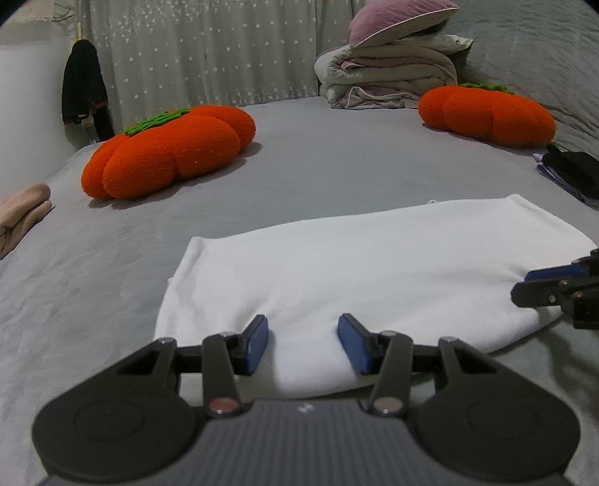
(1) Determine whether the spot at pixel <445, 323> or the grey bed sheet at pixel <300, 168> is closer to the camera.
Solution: The spot at pixel <445, 323>.
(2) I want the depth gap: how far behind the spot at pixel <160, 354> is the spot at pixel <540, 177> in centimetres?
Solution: Around 27.7 cm.
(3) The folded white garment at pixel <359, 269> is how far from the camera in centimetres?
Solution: Around 19.4 cm.
